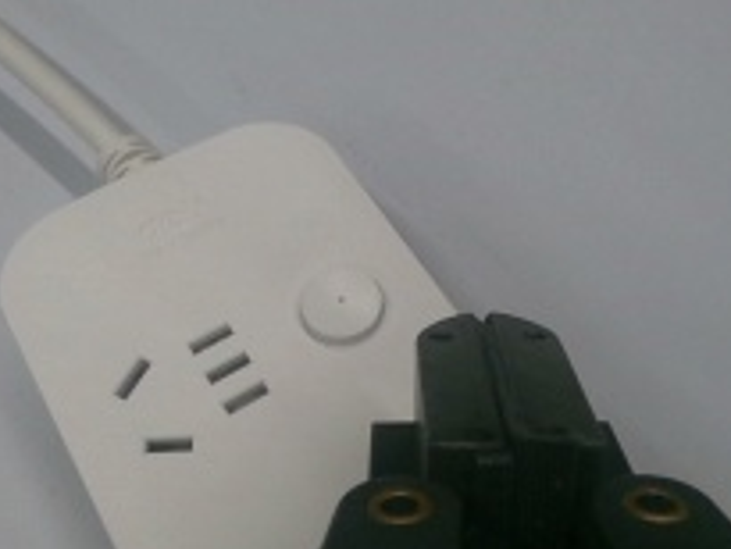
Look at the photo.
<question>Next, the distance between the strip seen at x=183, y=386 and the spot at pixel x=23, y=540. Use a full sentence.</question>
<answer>Going straight from the strip seen at x=183, y=386 to the spot at pixel x=23, y=540 covers 5.0cm.</answer>
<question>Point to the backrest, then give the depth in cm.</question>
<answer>No backrest in view, so I can't say.</answer>
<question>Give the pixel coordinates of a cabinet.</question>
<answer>I don't see any cabinet in this image.</answer>
